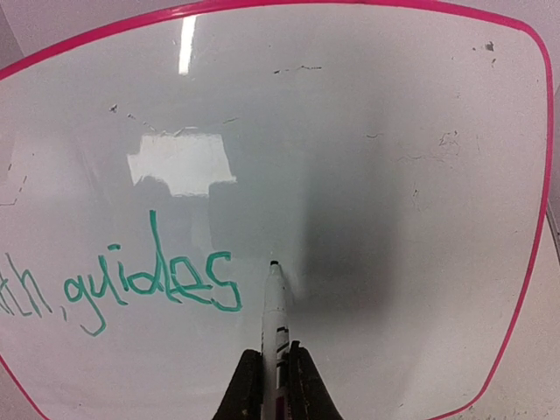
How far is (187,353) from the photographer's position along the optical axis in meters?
0.154

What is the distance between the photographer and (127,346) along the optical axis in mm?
153

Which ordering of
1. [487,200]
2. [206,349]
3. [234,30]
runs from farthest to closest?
1. [206,349]
2. [487,200]
3. [234,30]

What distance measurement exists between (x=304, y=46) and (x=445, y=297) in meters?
0.147

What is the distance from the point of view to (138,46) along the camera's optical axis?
0.353 ft

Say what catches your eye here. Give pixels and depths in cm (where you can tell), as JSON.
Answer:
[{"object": "white marker", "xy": [276, 306]}, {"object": "board", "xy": [367, 131], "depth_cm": 12.1}]

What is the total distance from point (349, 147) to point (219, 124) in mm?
55

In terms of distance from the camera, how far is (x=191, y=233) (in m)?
0.133

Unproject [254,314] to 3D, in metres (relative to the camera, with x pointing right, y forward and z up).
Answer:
(-0.010, 0.146, -0.052)

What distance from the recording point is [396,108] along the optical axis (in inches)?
4.64

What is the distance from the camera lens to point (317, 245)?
0.443 ft

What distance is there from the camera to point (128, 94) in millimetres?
114

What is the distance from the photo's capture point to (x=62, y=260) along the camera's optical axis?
0.447 ft

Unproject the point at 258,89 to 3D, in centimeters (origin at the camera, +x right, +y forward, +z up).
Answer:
(-0.6, 11.5, 4.9)

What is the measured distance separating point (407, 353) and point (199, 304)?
0.415ft

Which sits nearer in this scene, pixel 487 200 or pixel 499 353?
pixel 487 200

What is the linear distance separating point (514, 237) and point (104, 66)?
232mm

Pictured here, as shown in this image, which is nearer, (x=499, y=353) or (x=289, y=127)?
(x=289, y=127)
